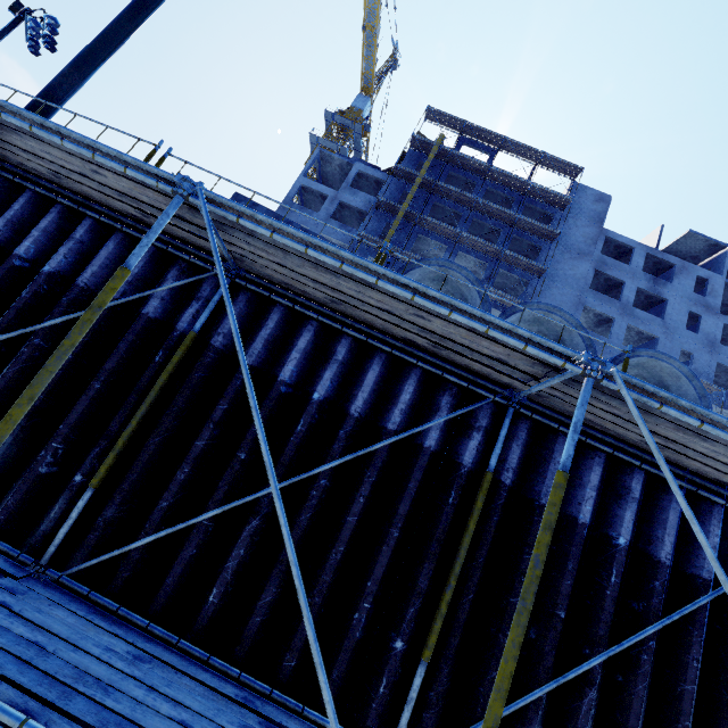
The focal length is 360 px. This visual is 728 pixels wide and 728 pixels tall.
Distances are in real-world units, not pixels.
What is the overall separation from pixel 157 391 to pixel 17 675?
2564mm

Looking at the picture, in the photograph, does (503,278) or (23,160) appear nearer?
(23,160)

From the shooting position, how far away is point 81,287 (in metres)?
4.79

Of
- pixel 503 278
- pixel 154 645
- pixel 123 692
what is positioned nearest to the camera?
pixel 123 692

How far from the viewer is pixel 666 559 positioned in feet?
13.9

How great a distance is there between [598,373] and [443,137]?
37318 mm

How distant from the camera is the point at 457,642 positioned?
3895 millimetres

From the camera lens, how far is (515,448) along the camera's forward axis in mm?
4500

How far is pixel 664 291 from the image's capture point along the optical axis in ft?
108

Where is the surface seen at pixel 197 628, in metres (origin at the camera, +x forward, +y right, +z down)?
(3.80, -1.74, 2.76)

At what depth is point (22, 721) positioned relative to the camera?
2.24 meters

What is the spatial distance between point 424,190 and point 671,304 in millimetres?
24613

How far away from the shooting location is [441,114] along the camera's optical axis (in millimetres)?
35719

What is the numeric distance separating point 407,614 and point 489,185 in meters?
39.0

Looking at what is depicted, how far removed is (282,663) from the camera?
12.3 ft

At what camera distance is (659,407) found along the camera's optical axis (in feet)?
9.96

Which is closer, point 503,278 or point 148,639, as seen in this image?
point 148,639

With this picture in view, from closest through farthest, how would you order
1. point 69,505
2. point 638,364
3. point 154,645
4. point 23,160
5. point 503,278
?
1. point 154,645
2. point 69,505
3. point 23,160
4. point 638,364
5. point 503,278

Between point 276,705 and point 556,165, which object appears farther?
point 556,165

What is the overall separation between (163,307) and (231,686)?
4.29 meters

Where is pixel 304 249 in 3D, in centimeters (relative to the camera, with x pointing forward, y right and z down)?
(328, -54, -103)

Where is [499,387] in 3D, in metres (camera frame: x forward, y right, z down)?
(4.58, 1.71, 0.29)

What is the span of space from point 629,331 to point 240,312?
127 feet
